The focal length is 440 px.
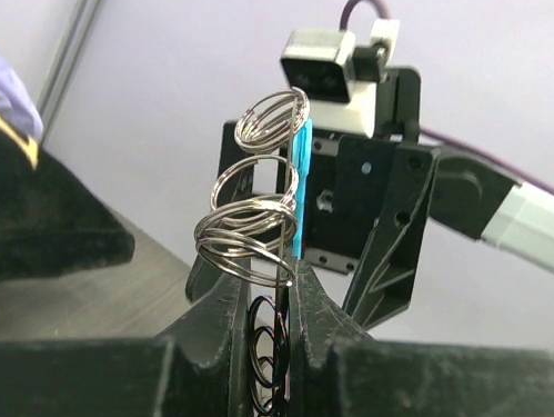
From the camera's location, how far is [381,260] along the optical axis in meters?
0.234

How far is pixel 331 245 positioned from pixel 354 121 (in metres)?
0.084

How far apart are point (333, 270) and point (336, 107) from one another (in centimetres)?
11.0

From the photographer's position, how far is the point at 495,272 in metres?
0.695

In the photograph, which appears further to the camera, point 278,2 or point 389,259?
point 278,2

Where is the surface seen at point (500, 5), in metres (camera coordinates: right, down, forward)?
(0.315, -0.286, 0.618)

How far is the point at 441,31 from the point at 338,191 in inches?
19.04

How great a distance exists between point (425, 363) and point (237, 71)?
0.750 m

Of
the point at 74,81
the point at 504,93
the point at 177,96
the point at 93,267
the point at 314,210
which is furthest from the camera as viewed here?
the point at 74,81

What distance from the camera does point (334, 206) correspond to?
287mm

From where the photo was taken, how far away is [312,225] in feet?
0.993

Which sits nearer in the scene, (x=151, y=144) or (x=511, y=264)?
(x=511, y=264)

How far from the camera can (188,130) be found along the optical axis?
2.568ft

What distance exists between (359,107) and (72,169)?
74.5 centimetres

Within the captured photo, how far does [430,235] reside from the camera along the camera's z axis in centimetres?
71.2

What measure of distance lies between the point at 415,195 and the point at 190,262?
585mm

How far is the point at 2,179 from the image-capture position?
372mm

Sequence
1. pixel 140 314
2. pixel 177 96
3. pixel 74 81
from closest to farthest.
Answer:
pixel 140 314
pixel 177 96
pixel 74 81

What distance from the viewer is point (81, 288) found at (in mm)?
571

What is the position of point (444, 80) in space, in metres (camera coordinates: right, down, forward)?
(0.251, -0.191, 0.656)

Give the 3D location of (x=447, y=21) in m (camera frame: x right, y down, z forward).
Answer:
(0.250, -0.272, 0.640)

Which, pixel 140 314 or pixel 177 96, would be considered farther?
pixel 177 96

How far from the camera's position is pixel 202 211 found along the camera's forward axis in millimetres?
805
